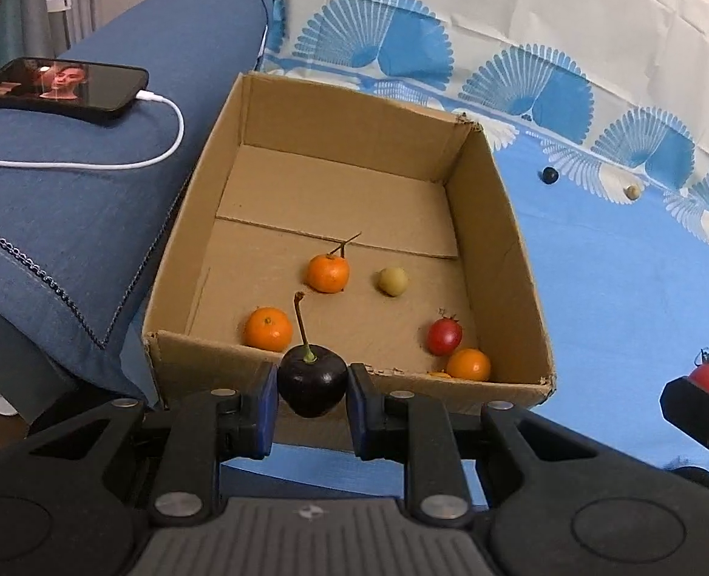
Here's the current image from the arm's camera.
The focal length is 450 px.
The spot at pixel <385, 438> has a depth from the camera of 10.1cm.
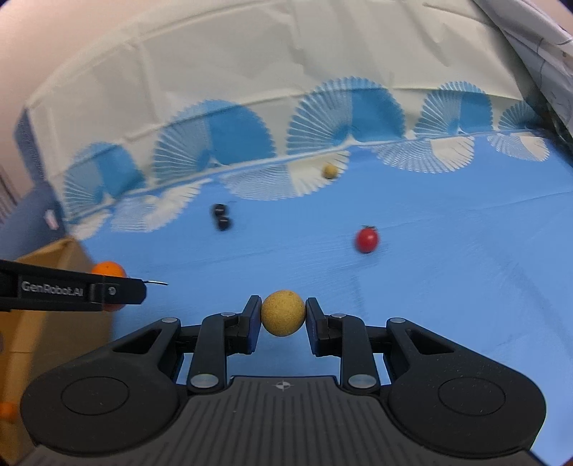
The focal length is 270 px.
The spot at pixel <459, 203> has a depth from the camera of 37.1cm.
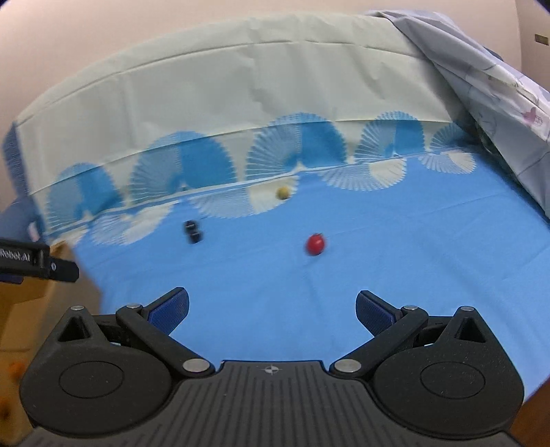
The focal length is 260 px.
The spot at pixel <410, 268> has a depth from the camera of 36.5cm.
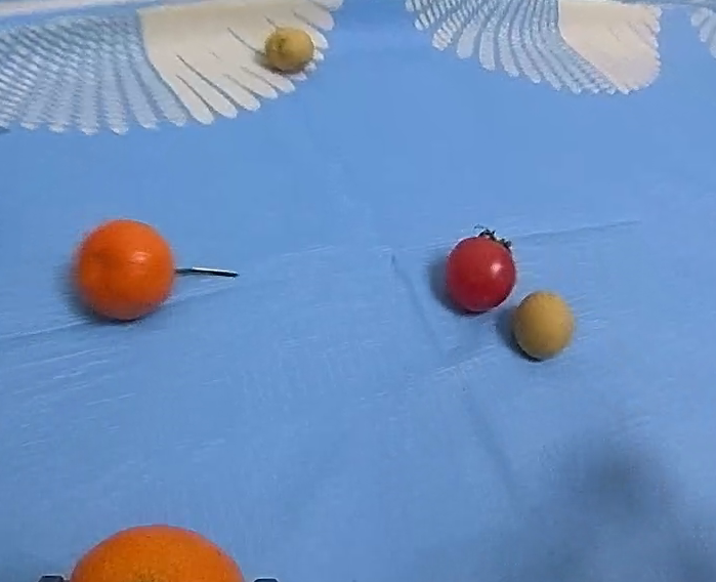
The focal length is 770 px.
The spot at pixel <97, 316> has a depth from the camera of 28.5cm.
